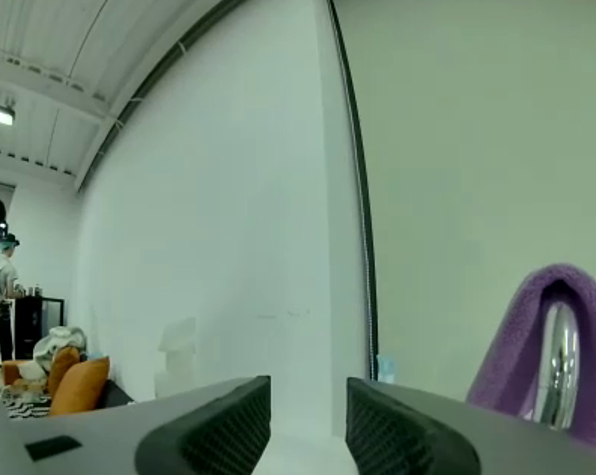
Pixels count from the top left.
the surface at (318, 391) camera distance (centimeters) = 30
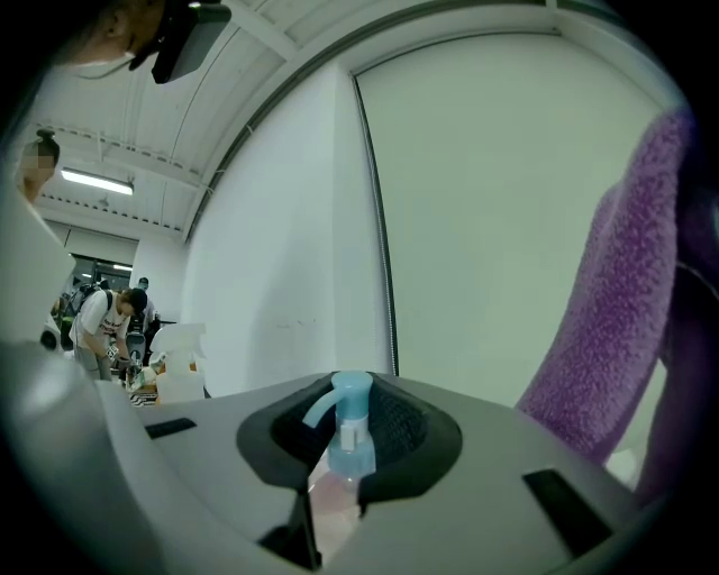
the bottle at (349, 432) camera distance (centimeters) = 9
